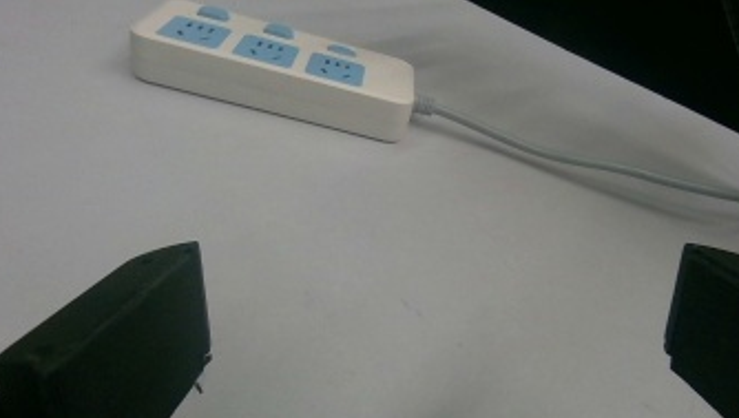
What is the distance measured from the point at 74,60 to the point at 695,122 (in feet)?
1.784

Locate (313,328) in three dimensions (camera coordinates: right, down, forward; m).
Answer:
(-0.022, 0.047, 0.186)

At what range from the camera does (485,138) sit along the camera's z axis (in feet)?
1.120

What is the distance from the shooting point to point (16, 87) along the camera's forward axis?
0.846 ft

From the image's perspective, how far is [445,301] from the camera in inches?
8.39

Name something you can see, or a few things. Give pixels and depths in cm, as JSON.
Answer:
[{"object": "power strip", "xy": [271, 67], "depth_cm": 28.0}]

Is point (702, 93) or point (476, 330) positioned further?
point (702, 93)

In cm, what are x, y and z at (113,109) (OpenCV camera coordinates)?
(-13.6, -5.3, 26.3)

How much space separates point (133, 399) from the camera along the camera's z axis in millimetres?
70

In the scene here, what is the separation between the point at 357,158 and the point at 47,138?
153mm

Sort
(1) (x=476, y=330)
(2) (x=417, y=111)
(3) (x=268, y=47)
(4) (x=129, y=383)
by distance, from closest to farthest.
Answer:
1. (4) (x=129, y=383)
2. (1) (x=476, y=330)
3. (3) (x=268, y=47)
4. (2) (x=417, y=111)

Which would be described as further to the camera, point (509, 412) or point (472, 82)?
point (472, 82)

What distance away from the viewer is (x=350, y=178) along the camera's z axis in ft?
0.873

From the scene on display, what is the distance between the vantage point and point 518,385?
0.616 feet

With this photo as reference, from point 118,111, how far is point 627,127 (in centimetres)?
40.0

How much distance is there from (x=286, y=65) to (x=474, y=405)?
0.212 m

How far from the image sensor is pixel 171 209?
0.217 m

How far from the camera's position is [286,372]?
17.0 centimetres
